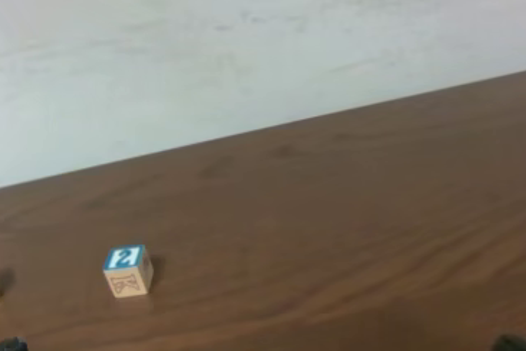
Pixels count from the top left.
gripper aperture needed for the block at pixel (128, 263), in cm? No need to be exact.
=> 4 centimetres
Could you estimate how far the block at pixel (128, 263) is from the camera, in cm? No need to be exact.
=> 37 centimetres
